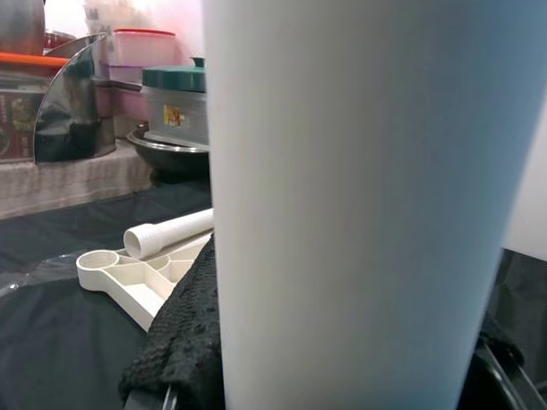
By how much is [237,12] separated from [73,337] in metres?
0.52

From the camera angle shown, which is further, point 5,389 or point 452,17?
point 5,389

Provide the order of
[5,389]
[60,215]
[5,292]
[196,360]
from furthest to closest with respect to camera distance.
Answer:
[60,215] → [5,292] → [5,389] → [196,360]

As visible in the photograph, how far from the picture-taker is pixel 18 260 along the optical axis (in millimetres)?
600

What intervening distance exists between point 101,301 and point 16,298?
11.9 centimetres

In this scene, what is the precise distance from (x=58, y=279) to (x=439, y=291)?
631 millimetres

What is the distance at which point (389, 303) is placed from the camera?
0.05 m

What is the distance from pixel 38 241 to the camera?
0.67m

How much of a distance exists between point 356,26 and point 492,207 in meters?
0.03

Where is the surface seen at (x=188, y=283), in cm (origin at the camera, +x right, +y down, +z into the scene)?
(-1.7, 1.5, 7.2)

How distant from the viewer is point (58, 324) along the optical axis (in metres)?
0.48

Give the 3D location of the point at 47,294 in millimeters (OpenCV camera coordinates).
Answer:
(-331, 130, 534)

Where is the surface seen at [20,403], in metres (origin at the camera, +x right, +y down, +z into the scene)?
(-0.253, 0.198, 0.368)

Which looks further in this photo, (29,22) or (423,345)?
(29,22)

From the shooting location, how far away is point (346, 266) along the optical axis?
0.05 meters

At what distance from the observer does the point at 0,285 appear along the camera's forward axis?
1.771 ft

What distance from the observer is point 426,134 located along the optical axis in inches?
1.76

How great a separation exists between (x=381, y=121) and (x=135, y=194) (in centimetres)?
92.8

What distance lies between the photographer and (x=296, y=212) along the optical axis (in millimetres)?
50

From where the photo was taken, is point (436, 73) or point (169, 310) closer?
point (436, 73)

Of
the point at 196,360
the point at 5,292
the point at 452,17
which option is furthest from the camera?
the point at 5,292

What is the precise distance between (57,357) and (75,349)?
2.0 centimetres

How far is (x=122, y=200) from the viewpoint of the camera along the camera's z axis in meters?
0.86
